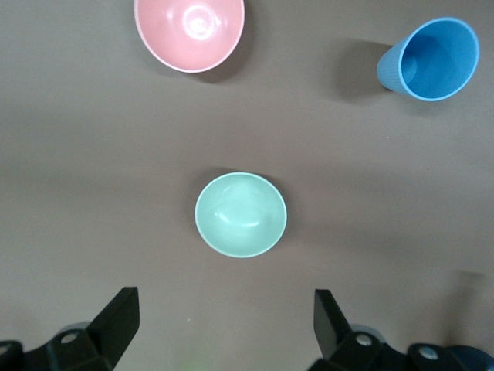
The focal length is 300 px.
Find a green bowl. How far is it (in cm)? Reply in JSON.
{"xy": [241, 209], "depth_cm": 48.5}
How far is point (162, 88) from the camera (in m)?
0.437
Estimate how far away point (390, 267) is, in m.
0.503
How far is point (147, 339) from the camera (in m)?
0.583
